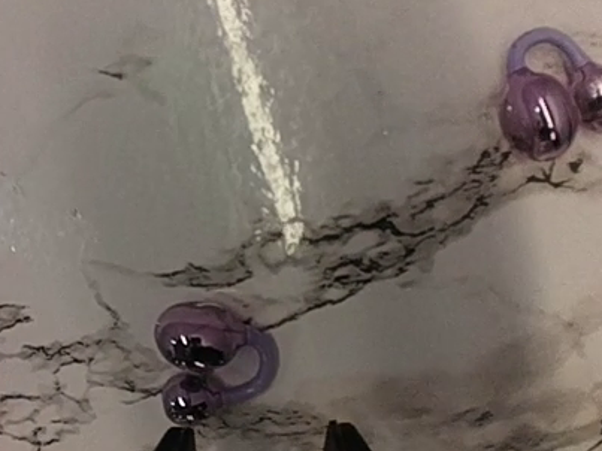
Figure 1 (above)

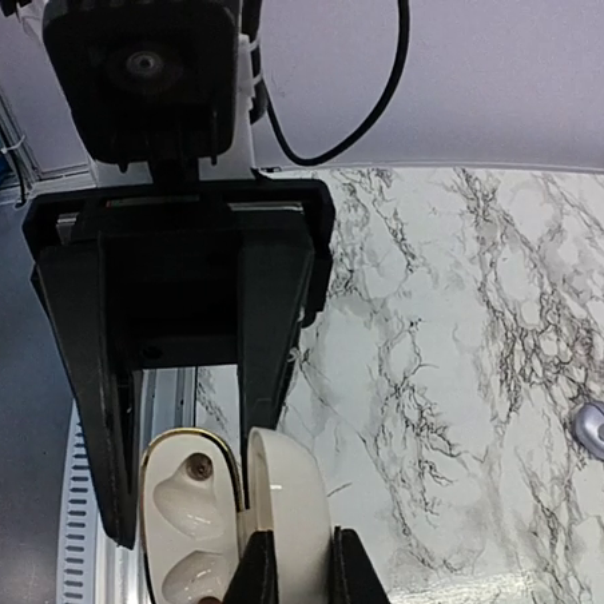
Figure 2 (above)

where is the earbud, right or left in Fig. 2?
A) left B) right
B
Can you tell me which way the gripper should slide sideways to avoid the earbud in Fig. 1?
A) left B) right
B
